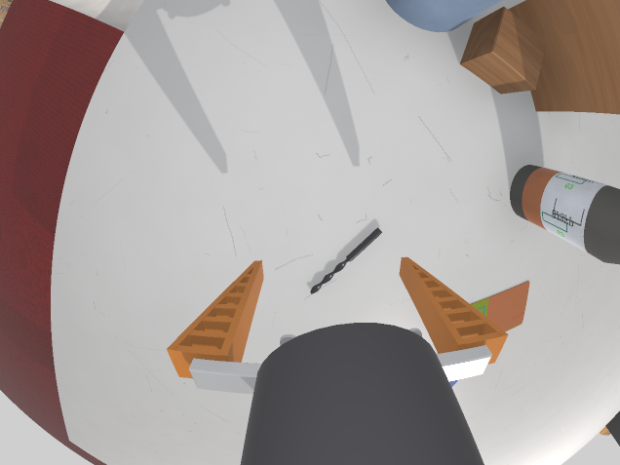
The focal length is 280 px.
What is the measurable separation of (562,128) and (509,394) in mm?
328

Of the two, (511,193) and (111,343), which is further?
(111,343)

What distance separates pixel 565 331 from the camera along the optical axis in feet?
0.745

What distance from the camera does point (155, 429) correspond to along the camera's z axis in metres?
0.276

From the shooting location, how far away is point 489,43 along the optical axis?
0.108 metres

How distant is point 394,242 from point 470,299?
9.4cm

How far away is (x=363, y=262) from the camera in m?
0.188

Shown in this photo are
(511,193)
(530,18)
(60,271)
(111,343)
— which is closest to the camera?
(530,18)

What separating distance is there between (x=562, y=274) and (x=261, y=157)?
303 millimetres

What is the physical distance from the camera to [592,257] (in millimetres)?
192

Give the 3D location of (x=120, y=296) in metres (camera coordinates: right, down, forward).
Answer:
(-0.166, 0.056, 0.199)

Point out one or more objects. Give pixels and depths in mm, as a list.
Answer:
- card [505,306]: 205 mm
- block [504,53]: 104 mm
- bottle [571,210]: 109 mm

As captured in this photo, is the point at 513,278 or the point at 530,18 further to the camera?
the point at 513,278

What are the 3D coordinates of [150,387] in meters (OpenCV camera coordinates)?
(-0.178, 0.173, 0.240)

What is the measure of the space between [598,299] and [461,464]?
0.402m

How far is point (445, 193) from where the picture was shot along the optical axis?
171 millimetres

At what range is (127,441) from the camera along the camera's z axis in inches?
11.98

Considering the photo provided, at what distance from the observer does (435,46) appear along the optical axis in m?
0.138
